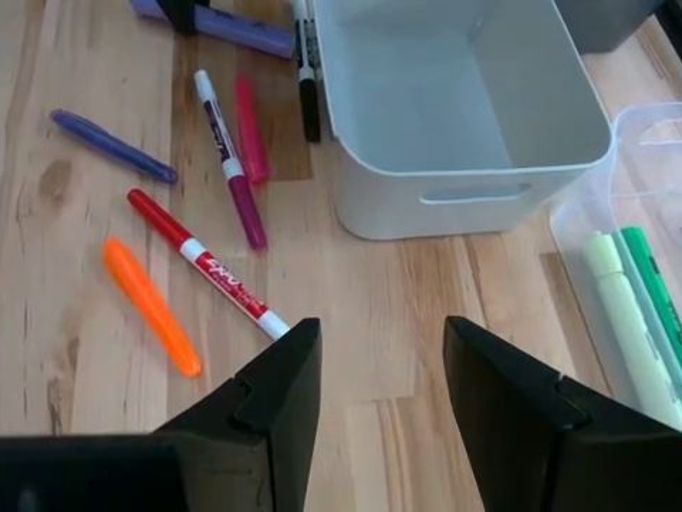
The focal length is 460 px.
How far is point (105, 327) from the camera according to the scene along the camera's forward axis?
23.9 centimetres

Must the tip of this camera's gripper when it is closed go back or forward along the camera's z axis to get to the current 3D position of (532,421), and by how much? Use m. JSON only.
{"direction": "back", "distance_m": 0.044}

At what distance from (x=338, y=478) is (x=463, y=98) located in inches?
10.13

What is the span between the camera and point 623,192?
0.312 meters

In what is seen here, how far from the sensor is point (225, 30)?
32.3cm

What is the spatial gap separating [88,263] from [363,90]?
20.7 cm

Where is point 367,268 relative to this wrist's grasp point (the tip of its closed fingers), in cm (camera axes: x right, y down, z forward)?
(0.4, -1.2, 16.0)

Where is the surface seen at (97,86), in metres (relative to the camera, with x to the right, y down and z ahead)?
(-0.160, -0.111, 0.301)

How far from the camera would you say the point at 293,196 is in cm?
28.3

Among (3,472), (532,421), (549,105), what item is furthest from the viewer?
(549,105)

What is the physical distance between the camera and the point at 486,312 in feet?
0.871

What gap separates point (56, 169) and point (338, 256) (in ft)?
0.576

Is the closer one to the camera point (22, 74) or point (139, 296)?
point (139, 296)

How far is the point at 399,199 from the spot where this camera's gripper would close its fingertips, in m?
0.126

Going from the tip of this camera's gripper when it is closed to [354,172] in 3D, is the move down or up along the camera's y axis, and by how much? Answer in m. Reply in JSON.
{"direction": "up", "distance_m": 0.058}

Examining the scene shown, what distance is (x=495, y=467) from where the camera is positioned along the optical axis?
0.255 ft

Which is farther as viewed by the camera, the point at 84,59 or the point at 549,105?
the point at 84,59

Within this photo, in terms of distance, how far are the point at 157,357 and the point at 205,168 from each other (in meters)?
0.117

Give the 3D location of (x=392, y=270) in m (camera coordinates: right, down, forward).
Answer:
(0.030, 0.009, 0.270)

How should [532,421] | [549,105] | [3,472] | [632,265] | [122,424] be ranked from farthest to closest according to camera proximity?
[549,105], [632,265], [122,424], [532,421], [3,472]

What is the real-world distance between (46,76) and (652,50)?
18.10 inches

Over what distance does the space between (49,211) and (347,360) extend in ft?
0.620

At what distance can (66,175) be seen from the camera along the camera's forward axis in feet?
0.894

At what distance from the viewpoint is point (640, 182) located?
31.7 centimetres

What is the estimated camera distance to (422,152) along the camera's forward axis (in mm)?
301

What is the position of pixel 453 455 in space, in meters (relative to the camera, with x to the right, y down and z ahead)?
(0.057, 0.101, 0.232)

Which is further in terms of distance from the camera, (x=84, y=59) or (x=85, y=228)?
(x=84, y=59)
